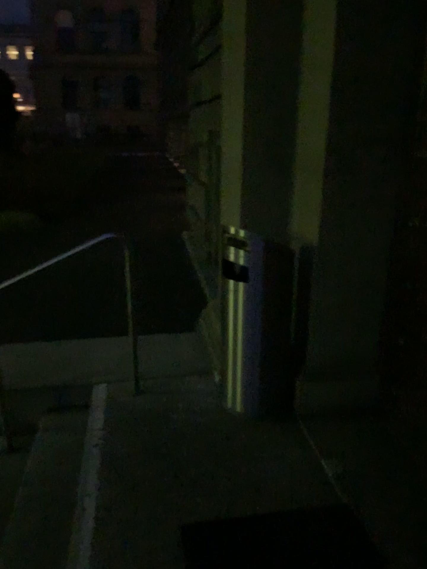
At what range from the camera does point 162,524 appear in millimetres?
1895

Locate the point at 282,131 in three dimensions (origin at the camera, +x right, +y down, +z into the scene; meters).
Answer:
(0.39, -0.82, 2.65)

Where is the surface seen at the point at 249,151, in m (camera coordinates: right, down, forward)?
(0.20, -0.70, 2.63)

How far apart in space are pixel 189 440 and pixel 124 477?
387 millimetres

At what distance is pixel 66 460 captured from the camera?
8.13 feet

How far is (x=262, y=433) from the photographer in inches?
96.4

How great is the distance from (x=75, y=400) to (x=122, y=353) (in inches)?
18.8

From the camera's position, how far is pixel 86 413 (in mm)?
2820

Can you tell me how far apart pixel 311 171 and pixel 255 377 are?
3.59ft

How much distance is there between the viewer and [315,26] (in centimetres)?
217

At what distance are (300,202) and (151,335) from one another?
1603 millimetres

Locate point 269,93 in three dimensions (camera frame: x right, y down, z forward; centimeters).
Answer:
(30, -100, 257)

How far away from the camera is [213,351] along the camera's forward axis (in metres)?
3.15

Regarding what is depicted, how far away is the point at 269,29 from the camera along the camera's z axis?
248cm

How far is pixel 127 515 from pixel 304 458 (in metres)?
0.86

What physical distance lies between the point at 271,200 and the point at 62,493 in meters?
1.87

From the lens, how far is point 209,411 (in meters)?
2.63

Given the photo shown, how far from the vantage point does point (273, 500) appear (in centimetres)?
201
